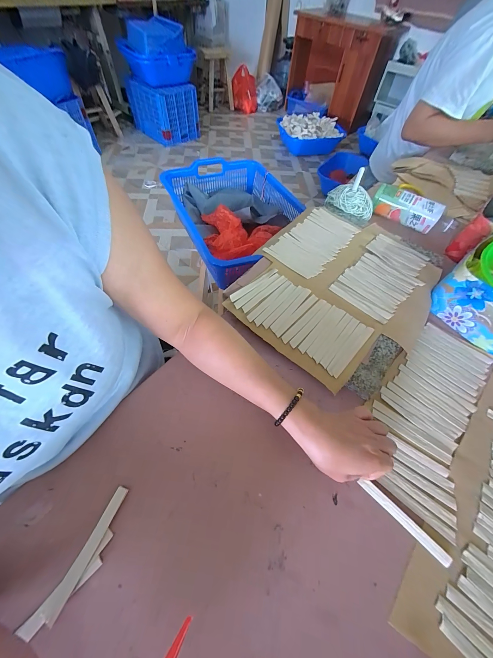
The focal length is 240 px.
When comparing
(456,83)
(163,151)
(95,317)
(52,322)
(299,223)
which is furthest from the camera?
(163,151)

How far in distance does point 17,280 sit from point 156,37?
104.34 inches

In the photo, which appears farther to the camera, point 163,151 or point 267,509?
point 163,151

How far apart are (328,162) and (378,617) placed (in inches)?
96.73

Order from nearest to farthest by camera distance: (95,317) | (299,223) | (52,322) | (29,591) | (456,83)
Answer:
1. (52,322)
2. (95,317)
3. (29,591)
4. (299,223)
5. (456,83)

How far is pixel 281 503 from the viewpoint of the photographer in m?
0.299

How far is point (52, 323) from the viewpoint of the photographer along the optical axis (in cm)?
19.5

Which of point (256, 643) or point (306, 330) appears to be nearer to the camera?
point (256, 643)

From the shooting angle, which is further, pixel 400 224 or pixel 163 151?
pixel 163 151

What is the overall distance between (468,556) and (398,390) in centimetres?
19.8

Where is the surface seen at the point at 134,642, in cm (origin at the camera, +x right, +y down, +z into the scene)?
(-10.8, 30.0, 23.0)

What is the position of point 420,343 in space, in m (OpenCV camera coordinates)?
(0.314, 0.026, 0.433)

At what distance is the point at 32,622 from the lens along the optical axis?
0.755 ft

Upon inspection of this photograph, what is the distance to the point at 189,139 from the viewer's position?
2.180 m

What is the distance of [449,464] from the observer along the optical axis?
331mm

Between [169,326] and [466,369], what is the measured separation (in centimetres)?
49.2

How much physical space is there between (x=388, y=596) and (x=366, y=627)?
3.9 cm

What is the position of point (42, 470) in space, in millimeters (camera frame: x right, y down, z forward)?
(-244, 169, 287)

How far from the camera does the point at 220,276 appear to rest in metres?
0.733

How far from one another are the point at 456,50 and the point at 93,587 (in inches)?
56.37

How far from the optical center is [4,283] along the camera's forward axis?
0.522 feet

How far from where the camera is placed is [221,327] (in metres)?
0.329

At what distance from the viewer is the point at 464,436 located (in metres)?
0.351
